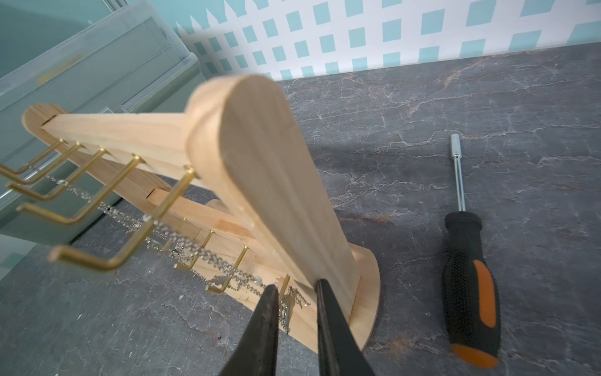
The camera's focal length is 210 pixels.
Is pixel column 330, row 300 farther from the camera than the black-and-orange screwdriver at pixel column 468, row 285? True or false?
Answer:
False
Is pixel column 244, row 137 farther from the camera than pixel column 302, row 29? True or false?
Answer:
False
Is pixel column 272, row 120 farther from the camera than pixel column 419, row 320? True or false?
Answer:
False
Is pixel column 230, row 54 farther from the camera than pixel column 518, row 214? True or false?
Answer:
True
Measure how far pixel column 330, row 300 and the black-and-orange screwdriver at pixel column 468, row 285 are from each other.
Answer:
~4.8 inches
